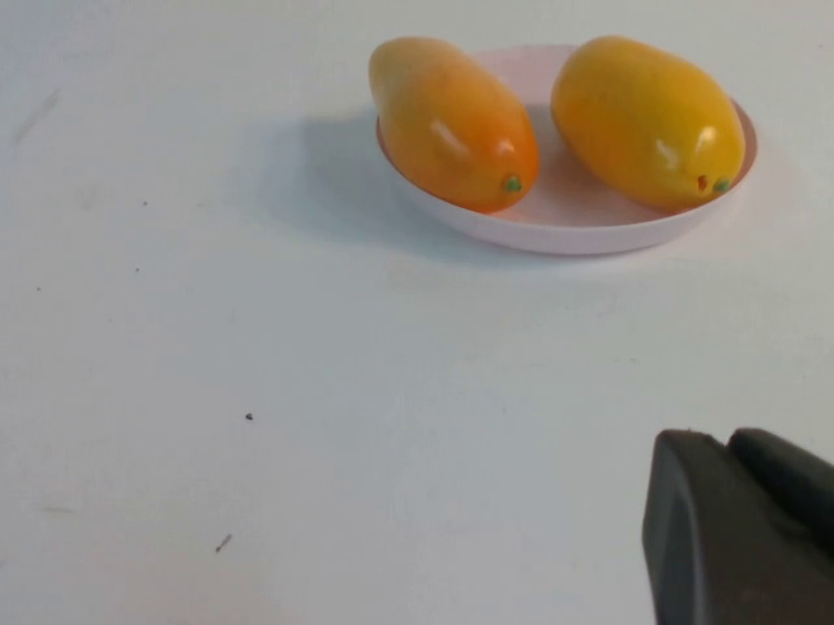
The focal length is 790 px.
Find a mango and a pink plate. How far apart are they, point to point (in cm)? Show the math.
Mango: at (649, 123), depth ≈ 33.8 cm
Pink plate: at (571, 214), depth ≈ 36.9 cm
Offset in the image plane ≈ 4.3 cm
Depth offset = 36.9 - 33.8 = 3.1 cm
Straight-line distance = √(offset in the image plane² + depth offset²) = √(4.3² + 3.1²) = 5.3 cm
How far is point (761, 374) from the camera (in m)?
0.295
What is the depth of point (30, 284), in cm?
34.1
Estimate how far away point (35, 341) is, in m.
0.314
